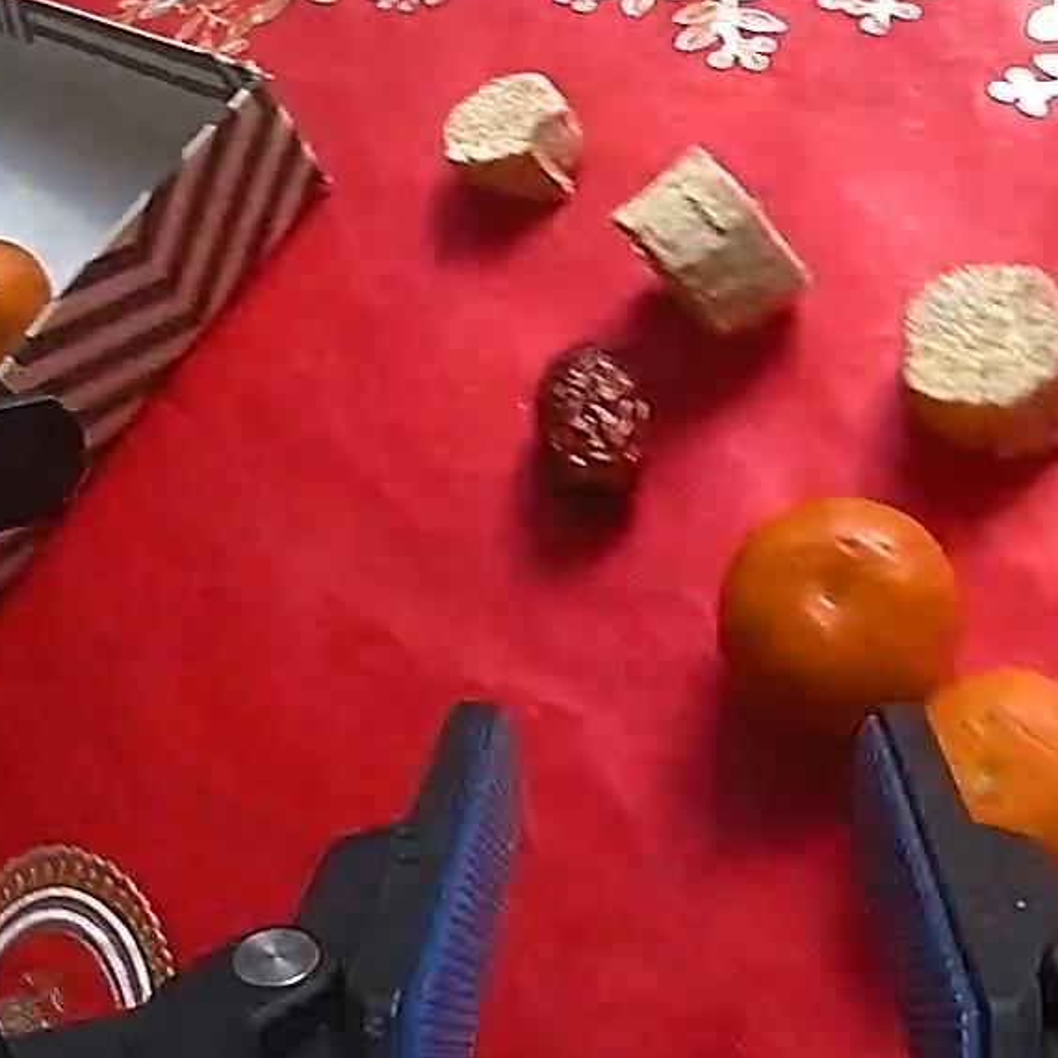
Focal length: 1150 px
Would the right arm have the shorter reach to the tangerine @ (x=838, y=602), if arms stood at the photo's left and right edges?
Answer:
Yes.
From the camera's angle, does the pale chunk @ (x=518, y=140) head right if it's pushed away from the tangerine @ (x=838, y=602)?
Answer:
No.
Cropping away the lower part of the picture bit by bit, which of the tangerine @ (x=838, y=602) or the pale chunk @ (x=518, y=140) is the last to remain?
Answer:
The pale chunk.
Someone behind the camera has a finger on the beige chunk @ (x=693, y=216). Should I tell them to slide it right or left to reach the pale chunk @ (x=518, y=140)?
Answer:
Left.
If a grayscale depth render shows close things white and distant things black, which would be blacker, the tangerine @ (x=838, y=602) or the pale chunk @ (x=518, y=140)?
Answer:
The pale chunk.
